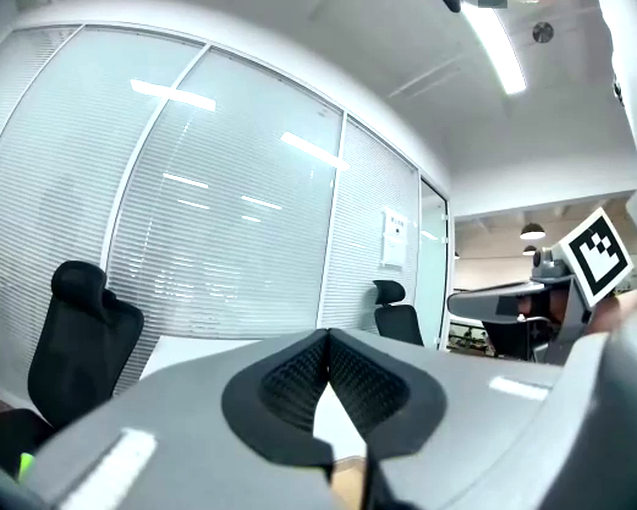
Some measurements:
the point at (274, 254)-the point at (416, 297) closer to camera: the point at (274, 254)
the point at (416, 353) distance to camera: 7.6 cm
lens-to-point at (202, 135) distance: 72.9 cm
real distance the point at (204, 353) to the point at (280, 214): 73.4 cm
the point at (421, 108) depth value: 187.2 cm
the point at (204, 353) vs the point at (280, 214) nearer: the point at (204, 353)
